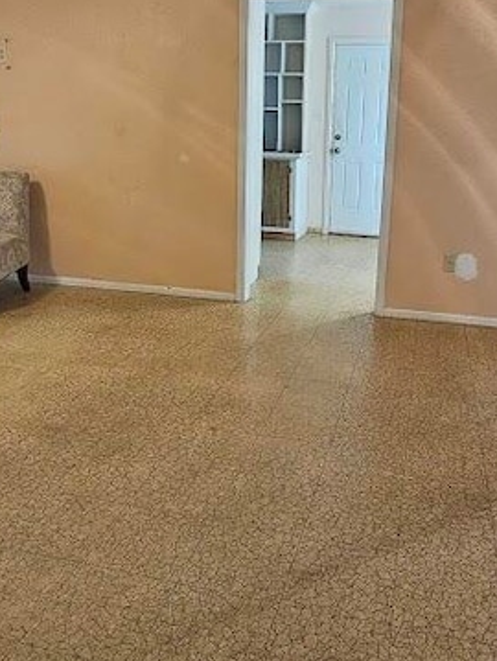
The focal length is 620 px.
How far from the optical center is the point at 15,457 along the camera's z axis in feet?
8.43

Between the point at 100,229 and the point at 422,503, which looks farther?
the point at 100,229

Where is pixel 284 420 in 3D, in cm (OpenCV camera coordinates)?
(17, 37, 283)

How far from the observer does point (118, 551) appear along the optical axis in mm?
2062

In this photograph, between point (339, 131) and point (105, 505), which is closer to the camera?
point (105, 505)

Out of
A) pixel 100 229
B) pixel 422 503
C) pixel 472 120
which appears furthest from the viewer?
pixel 100 229

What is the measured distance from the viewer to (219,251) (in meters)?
4.35

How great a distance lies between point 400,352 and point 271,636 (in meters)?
2.09

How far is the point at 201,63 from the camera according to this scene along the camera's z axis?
3.98 m

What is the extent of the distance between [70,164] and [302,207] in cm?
265

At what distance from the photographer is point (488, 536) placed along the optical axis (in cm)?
209

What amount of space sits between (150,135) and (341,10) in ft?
9.66

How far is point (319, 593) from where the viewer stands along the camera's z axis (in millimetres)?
1884

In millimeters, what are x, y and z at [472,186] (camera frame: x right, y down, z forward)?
(1400, -916, 3739)

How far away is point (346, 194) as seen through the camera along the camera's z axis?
6.43 m

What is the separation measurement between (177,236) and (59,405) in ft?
5.94

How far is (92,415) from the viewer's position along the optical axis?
289 cm

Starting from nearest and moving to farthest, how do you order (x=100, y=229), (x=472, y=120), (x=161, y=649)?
(x=161, y=649) < (x=472, y=120) < (x=100, y=229)

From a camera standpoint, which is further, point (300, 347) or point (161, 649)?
point (300, 347)

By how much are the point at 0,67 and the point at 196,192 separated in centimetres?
170

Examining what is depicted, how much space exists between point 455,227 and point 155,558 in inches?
109

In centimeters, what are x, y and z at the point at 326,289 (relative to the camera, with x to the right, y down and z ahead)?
(61, -34, 470)

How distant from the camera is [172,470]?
247cm
